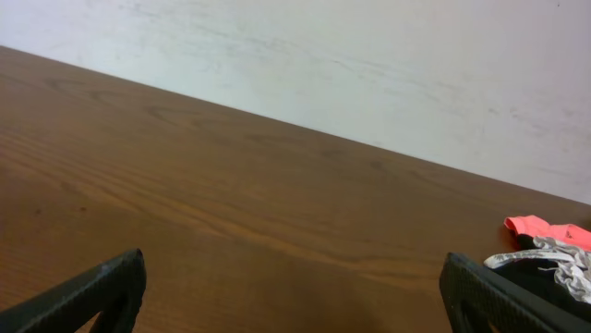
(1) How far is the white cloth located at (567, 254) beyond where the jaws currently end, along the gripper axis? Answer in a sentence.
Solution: Ignoring sideways offset, the white cloth located at (567, 254) is ahead of the fingertips along the gripper's pointing direction by 203 mm.
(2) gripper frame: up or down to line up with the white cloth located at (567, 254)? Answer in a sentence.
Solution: To aim directly at the white cloth located at (567, 254), the end effector must shift, in its own frame, down.
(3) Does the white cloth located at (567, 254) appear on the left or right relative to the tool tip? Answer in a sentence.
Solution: To bring the tool in line with the white cloth located at (567, 254), nudge it right.
